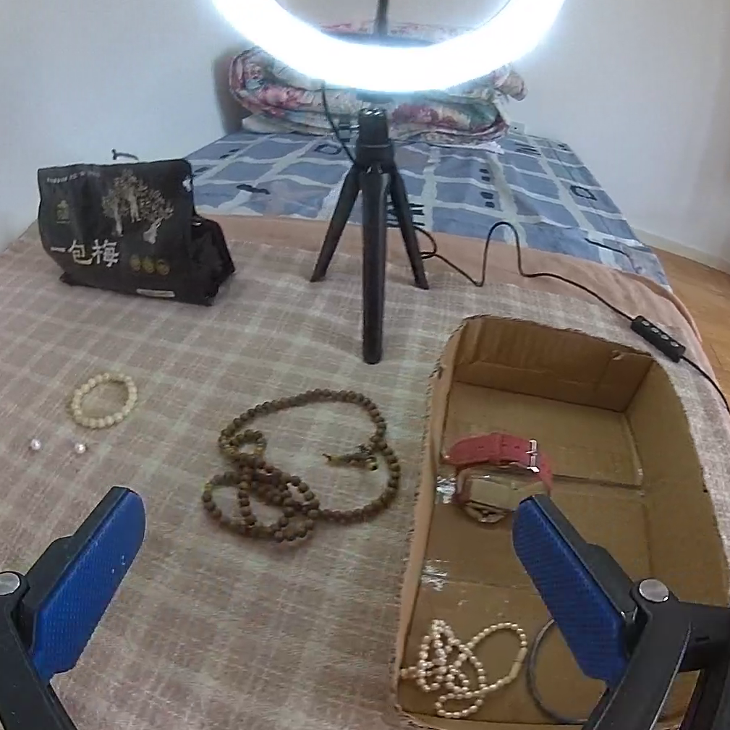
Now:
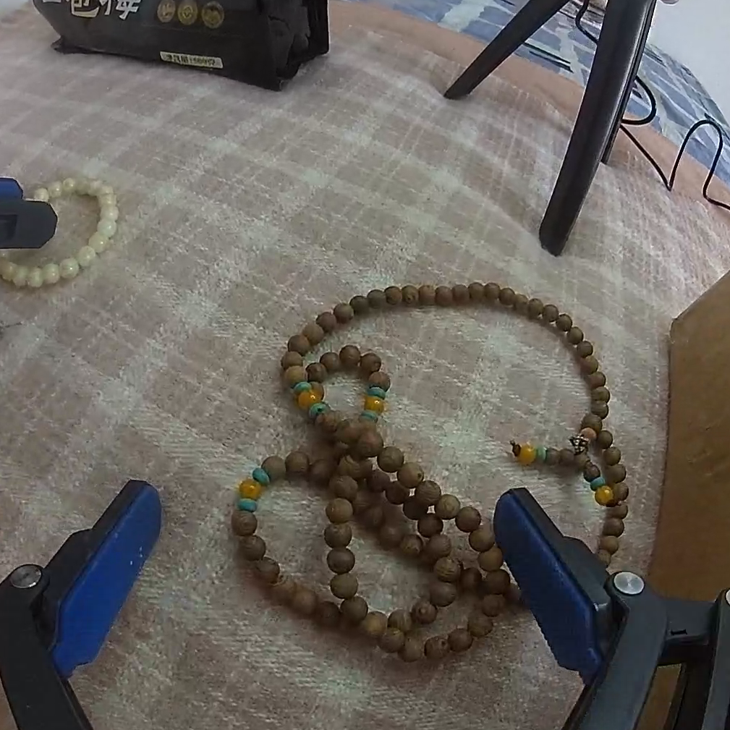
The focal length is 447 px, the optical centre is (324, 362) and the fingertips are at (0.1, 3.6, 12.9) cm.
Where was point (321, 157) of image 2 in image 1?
[233, 345]
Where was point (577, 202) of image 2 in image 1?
[375, 330]
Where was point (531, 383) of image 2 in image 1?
[340, 430]
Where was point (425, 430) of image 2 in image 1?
[286, 458]
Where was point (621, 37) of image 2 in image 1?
[370, 227]
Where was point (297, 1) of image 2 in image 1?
[208, 245]
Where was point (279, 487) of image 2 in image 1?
[220, 487]
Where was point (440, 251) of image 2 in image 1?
[292, 380]
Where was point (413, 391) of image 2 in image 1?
[280, 444]
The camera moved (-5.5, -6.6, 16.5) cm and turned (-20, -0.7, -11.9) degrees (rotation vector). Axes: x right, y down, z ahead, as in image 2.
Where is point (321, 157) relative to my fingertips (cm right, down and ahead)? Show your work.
In image 1: (233, 345)
Lens distortion: noticeable, but triangulation still works here
With the camera's turn undone = (233, 345) rotated by (20, 0.7, 11.9) degrees = (254, 161)
Parallax in x = 254 - 321 = -67 px
Pixels from centre = 254 - 324 = -70 px
Depth = (focal length * move right - pixels from centre * move ahead) / parallax = (447 * (-5.5) - (-70) * 16.5) / (-67) = (-2458.5 - (-1155)) / (-67) = -1303.5 / (-67) = 19.5 cm
Right of the camera ~ -0.1 cm
Down from the camera ~ -9.6 cm
From the fingertips = (right, down, depth) - fingertips = (-0.1, -9.6, 19.5) - (0.1, 3.6, 12.9) = (-0.2, -13.2, 6.6) cm
Between the fingers? no
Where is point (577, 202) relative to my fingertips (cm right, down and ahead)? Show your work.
In image 1: (375, 330)
Lens distortion: too large to triangulate
Depth by eye ~ 17.6 cm
Right of the camera ~ 11.9 cm
Down from the camera ~ -7.5 cm
From the fingertips = (right, down, depth) - fingertips = (11.9, -7.5, 17.6) - (0.1, 3.6, 12.9) = (11.8, -11.1, 4.7) cm
Between the fingers? no
